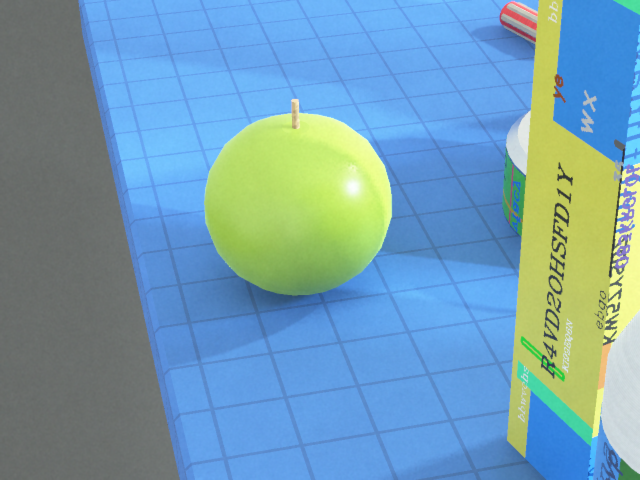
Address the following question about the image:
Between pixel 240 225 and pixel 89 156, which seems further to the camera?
pixel 89 156

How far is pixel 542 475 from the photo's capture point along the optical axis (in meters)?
0.415

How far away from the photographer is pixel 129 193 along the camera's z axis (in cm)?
55.9

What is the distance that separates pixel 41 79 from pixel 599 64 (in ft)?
7.470

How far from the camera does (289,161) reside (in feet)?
1.521

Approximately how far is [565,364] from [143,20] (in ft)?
1.235

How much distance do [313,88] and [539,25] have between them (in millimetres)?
286

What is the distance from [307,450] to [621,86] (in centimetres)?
15.9

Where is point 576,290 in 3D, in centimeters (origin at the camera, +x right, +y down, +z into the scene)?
(6.8, 1.3, 37.2)

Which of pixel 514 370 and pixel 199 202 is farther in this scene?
pixel 199 202

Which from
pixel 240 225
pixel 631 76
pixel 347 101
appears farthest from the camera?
pixel 347 101

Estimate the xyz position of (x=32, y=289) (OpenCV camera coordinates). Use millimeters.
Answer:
(-403, 69, 1973)

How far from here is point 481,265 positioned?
0.512 m

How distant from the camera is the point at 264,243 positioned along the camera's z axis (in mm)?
464

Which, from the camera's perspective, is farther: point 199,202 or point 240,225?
point 199,202

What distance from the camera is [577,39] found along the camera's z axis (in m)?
0.341

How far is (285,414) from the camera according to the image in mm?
443

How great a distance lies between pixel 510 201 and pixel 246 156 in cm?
10.9

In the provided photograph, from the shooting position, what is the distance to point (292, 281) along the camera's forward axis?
18.63 inches

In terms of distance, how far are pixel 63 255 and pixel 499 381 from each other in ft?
5.401

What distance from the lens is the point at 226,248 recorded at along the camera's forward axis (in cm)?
47.6

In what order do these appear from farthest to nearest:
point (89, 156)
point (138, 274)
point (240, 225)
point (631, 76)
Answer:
point (89, 156), point (138, 274), point (240, 225), point (631, 76)

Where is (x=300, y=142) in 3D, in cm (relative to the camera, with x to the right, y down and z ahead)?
(-0.6, -3.2, 46.9)
